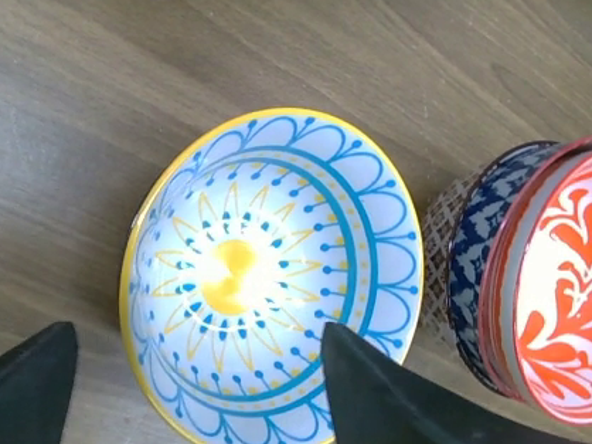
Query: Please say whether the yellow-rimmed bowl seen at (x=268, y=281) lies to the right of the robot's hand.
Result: Yes.
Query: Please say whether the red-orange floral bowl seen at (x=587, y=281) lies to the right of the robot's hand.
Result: Yes.
